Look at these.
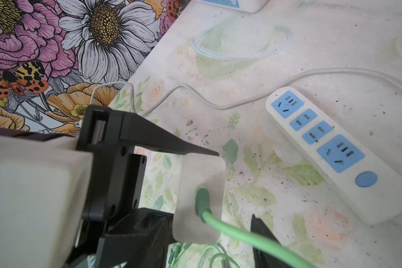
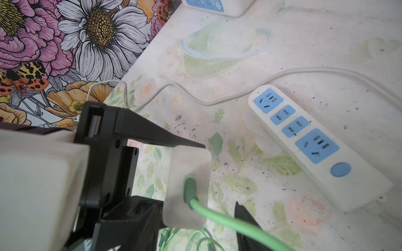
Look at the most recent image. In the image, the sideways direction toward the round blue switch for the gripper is right.
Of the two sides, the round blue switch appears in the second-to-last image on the right.
